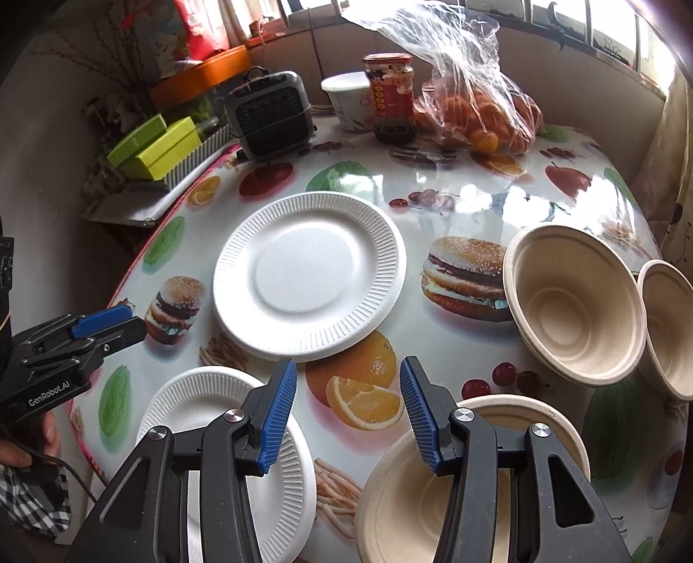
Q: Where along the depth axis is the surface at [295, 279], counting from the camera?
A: 23 cm.
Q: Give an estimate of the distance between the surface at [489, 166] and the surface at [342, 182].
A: 20 cm.
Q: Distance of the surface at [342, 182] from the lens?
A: 31 cm.
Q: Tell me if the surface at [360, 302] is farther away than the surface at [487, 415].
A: Yes.
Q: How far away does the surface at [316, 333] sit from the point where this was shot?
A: 20 cm.
